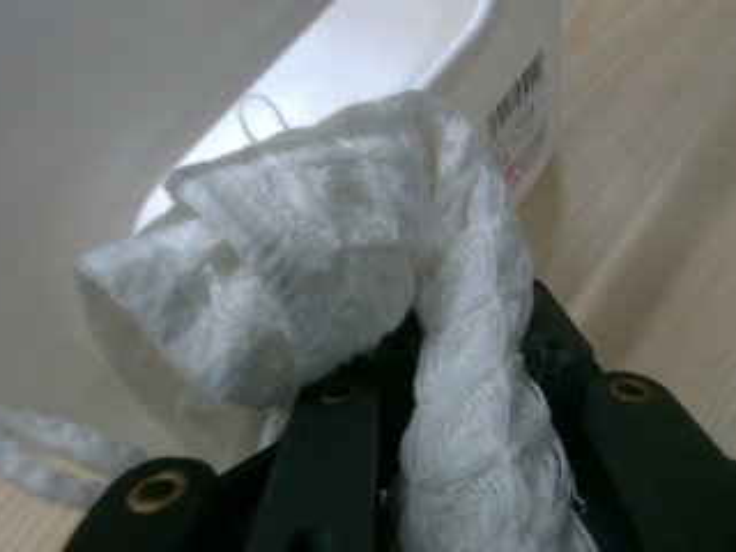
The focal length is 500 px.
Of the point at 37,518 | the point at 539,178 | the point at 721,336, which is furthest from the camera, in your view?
the point at 37,518

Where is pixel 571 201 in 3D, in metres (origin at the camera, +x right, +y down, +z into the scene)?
(0.071, -0.026, 0.169)

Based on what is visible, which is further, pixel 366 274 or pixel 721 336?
pixel 721 336

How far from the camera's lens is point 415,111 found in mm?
80

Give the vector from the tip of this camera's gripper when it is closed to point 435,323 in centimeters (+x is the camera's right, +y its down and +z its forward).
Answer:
(-1.0, 0.0, -3.7)

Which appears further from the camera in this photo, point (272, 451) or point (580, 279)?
point (580, 279)

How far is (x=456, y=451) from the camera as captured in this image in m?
0.063

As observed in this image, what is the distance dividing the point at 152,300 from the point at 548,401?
61mm

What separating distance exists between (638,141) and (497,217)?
0.407 feet

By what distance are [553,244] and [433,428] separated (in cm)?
11.6

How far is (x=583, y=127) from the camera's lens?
0.180 m

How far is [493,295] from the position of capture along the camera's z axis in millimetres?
73

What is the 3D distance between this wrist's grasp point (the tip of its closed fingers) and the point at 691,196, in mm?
100

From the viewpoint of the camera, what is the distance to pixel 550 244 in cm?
16.5

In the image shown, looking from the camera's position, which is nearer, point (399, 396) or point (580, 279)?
point (399, 396)

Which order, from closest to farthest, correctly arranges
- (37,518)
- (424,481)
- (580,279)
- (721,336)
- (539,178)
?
(424,481) → (721,336) → (580,279) → (539,178) → (37,518)

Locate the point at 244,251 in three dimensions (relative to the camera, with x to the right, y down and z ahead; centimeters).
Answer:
(-1.7, -0.3, 7.0)

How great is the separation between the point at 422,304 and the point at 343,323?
0.50 inches

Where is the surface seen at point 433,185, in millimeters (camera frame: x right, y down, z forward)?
(11, -14, 79)

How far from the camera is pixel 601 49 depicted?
19.2 cm

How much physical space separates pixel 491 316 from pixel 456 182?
22 millimetres

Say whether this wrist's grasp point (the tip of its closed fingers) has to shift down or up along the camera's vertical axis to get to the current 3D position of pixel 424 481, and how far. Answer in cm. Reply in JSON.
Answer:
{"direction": "down", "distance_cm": 1.9}

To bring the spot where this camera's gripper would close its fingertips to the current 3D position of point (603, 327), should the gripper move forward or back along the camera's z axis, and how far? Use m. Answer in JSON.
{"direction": "forward", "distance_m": 0.034}

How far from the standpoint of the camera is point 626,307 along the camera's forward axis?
14.6 centimetres

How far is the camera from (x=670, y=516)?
4.7cm

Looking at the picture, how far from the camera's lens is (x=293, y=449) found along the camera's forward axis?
0.063m

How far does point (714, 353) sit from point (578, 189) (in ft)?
0.225
